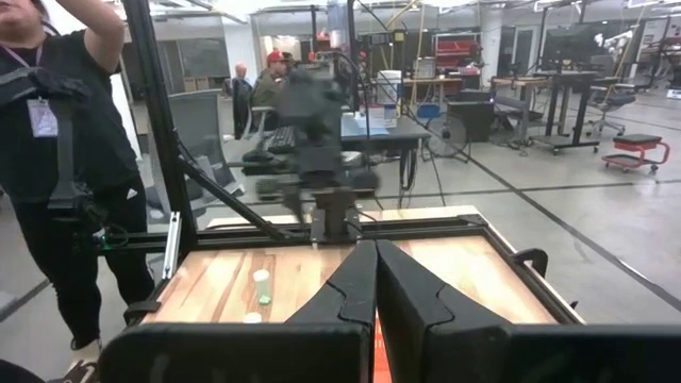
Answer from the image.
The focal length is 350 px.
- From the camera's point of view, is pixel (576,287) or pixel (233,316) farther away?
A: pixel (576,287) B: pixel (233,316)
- A
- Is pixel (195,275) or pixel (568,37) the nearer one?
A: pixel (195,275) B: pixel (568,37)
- A
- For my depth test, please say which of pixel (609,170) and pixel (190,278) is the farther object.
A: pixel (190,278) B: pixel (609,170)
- B
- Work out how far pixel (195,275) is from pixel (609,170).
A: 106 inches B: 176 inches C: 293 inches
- B
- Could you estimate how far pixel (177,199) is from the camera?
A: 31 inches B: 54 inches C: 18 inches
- A
